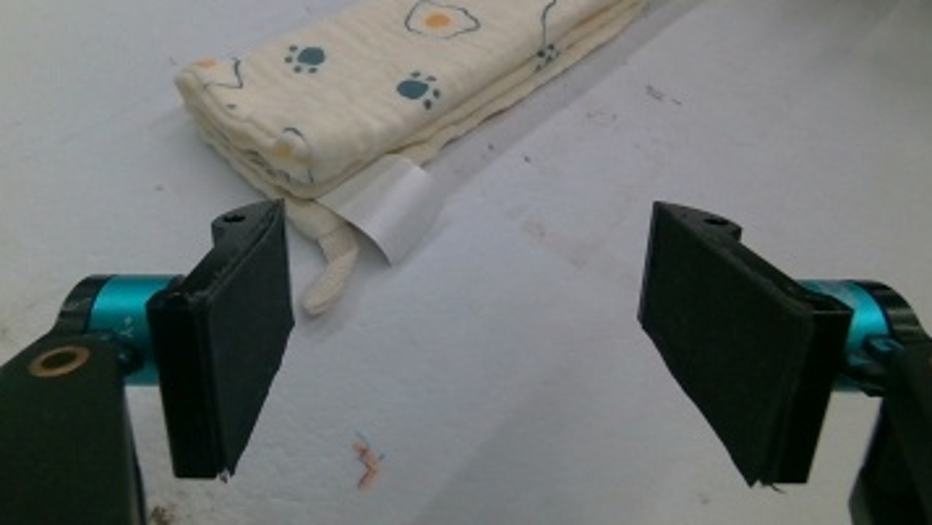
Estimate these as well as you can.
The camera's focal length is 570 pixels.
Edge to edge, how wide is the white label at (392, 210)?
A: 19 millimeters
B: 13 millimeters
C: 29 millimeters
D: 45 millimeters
C: 29 millimeters
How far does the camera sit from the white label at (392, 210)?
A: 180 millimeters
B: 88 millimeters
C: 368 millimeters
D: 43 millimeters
A: 180 millimeters
